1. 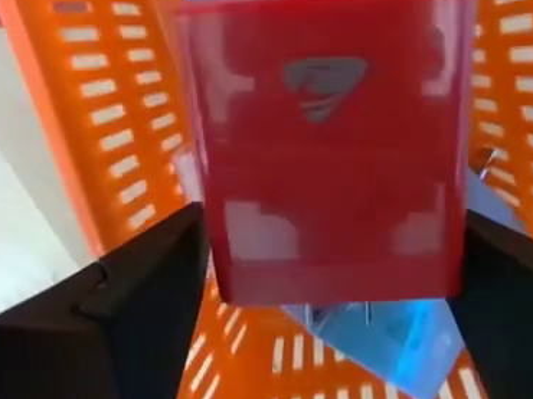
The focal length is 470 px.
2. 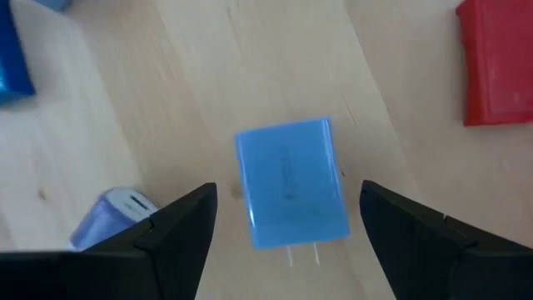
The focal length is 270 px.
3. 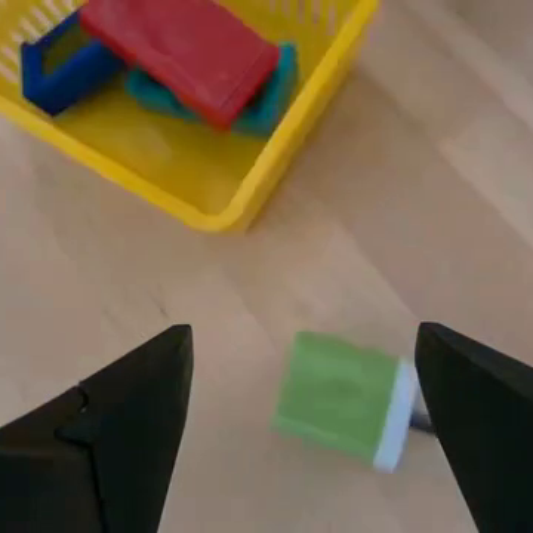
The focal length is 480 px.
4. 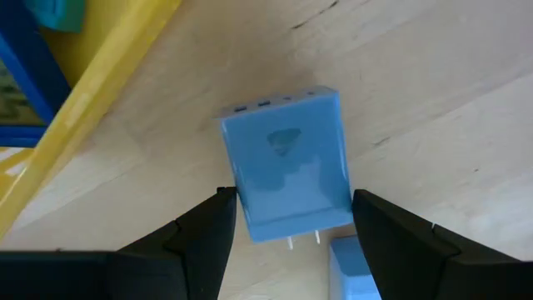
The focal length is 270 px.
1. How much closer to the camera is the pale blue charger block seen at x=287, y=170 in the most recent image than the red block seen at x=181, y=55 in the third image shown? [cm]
6.2 cm
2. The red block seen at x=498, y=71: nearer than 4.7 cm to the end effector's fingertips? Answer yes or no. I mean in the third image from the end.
no
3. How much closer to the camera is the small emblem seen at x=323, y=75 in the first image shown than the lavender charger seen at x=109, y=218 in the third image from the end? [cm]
5.3 cm
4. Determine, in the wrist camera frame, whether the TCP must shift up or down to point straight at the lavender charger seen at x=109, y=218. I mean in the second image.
down
